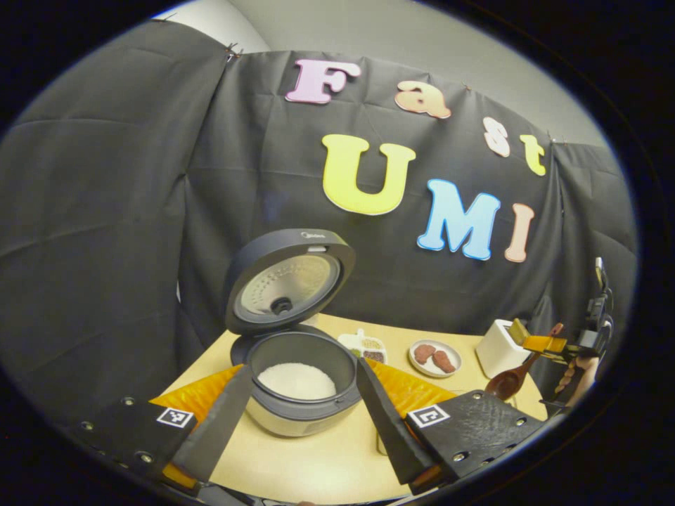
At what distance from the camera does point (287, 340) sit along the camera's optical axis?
0.463m

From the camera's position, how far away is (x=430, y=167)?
2.603ft

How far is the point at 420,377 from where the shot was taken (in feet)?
1.893

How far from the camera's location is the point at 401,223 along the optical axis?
83.8cm

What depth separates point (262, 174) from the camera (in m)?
0.797

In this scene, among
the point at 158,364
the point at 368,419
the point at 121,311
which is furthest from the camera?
the point at 158,364

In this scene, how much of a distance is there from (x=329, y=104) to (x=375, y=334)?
107.2 centimetres

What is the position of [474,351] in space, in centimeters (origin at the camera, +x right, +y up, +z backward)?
(60.4, -45.8, -73.5)

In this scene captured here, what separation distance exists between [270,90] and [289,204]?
629 millimetres

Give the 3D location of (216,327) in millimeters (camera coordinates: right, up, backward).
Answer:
(-584, -416, -928)

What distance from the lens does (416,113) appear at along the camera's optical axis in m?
0.743

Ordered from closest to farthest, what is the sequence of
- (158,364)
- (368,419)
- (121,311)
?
(368,419) < (121,311) < (158,364)

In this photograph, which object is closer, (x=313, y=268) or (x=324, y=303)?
(x=313, y=268)

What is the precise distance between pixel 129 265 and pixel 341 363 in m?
0.763

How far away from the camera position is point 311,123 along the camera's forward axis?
0.763 metres

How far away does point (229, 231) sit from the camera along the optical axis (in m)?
0.824

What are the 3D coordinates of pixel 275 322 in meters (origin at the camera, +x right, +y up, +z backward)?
(-0.130, -0.171, -0.445)

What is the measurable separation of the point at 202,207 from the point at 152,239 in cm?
25.7

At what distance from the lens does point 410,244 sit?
85.3 cm

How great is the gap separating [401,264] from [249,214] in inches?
25.03

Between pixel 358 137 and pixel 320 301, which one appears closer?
pixel 320 301

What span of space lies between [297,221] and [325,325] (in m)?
0.467

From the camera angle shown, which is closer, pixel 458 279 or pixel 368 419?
pixel 368 419
